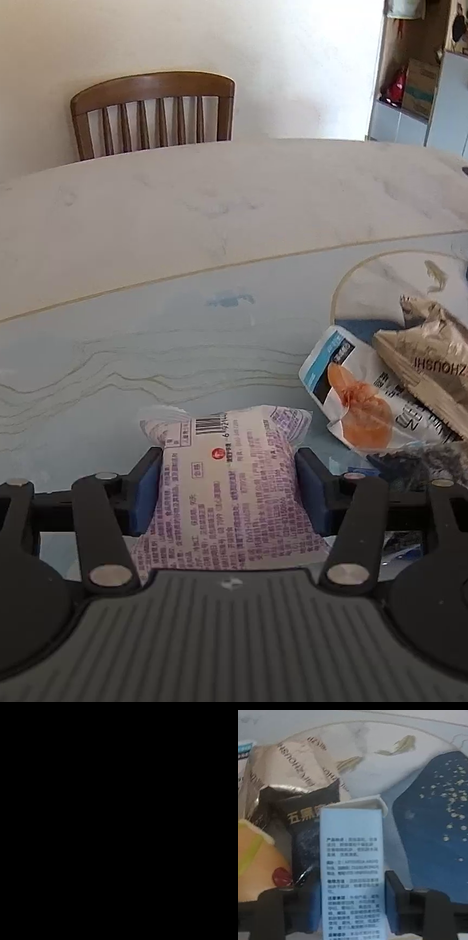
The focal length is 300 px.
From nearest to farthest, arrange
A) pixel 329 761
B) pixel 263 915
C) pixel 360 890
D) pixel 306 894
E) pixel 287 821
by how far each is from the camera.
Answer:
pixel 263 915, pixel 306 894, pixel 360 890, pixel 287 821, pixel 329 761

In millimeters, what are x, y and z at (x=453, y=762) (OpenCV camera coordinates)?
(97, -60, 281)

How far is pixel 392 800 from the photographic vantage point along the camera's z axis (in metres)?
0.25

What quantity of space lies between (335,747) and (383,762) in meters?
0.05

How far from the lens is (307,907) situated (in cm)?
9.7

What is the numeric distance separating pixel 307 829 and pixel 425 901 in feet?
0.36

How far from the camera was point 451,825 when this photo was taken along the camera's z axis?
0.23m

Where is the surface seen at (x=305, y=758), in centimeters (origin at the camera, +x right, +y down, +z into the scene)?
(-3.6, -5.0, 22.6)

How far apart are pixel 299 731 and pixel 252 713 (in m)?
0.08

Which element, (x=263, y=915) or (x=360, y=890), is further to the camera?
(x=360, y=890)

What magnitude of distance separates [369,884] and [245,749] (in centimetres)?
19.7

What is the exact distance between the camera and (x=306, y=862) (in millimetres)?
183

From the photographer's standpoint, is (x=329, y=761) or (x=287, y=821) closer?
(x=287, y=821)

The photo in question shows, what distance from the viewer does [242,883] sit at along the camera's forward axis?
0.16 meters

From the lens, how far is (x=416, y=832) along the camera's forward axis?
0.23 metres

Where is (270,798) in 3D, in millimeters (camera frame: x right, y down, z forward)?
(-56, -18, 203)

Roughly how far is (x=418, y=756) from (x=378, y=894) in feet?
0.64

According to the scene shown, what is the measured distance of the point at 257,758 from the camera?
219 millimetres

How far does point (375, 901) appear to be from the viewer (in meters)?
0.12

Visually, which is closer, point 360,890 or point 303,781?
point 360,890

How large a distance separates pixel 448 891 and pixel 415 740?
0.17 metres

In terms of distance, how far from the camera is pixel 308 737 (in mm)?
303

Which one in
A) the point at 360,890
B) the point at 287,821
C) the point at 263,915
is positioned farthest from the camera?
the point at 287,821
